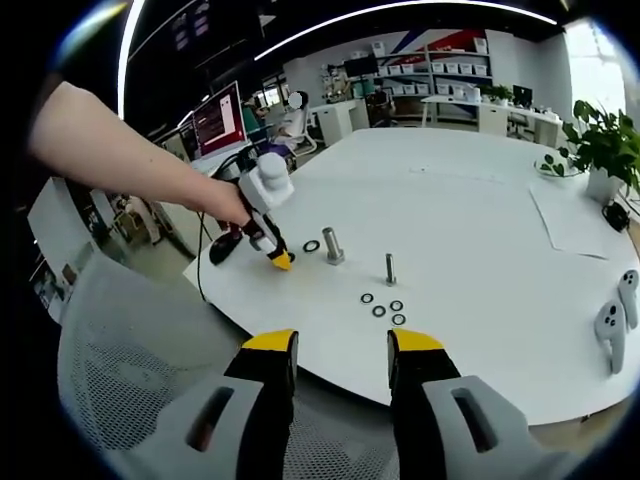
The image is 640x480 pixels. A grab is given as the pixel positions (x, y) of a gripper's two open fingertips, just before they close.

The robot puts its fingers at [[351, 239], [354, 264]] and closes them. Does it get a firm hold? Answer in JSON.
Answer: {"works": false, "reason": "misses"}

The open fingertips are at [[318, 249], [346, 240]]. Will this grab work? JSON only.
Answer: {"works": true}

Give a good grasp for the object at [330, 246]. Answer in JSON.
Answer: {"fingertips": [[318, 241], [345, 247]]}

